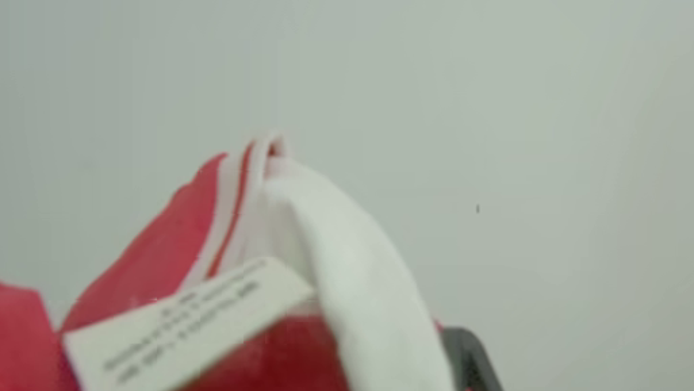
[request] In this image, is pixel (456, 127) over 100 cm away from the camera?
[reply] No.
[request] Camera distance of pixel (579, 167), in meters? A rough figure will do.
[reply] 0.72 m.
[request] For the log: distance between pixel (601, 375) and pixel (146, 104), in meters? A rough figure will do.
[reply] 0.60 m.
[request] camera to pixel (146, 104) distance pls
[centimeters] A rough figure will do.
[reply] 54 cm.
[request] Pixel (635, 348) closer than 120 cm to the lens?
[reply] Yes.
